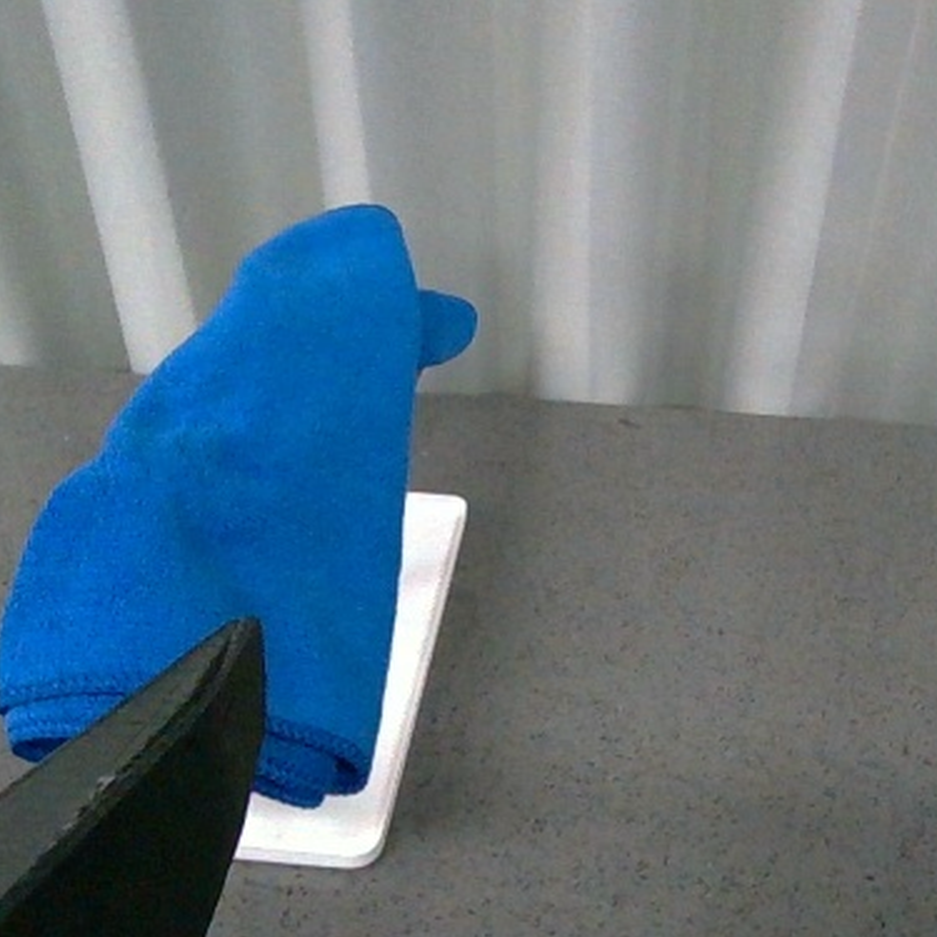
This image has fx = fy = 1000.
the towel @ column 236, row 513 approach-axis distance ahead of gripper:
200 mm
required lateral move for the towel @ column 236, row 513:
Left
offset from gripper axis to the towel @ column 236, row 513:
121 mm left, 114 mm down
